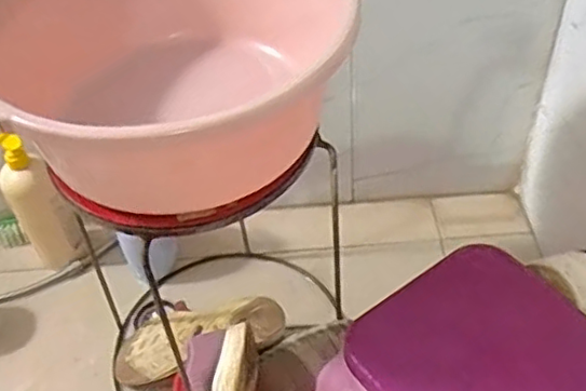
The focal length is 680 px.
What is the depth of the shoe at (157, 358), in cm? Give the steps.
Edges: (115, 365), (284, 310)
True size parallel to the image plane ≈ 25.5 cm
Apparent size = sqrt((284 - 115)^2 + (365 - 310)^2) = 178 px
Distance = focal length * true size / apparent size = 680 * 25.5 / 178 = 97.4 cm
